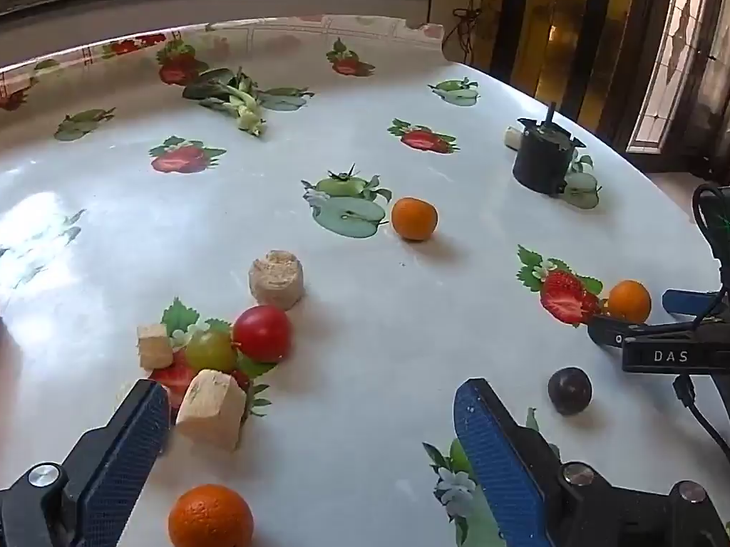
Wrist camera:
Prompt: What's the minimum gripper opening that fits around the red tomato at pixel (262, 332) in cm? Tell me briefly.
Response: Best guess: 3.3 cm.

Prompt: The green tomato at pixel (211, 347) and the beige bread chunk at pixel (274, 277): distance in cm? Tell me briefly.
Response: Best guess: 6.3 cm.

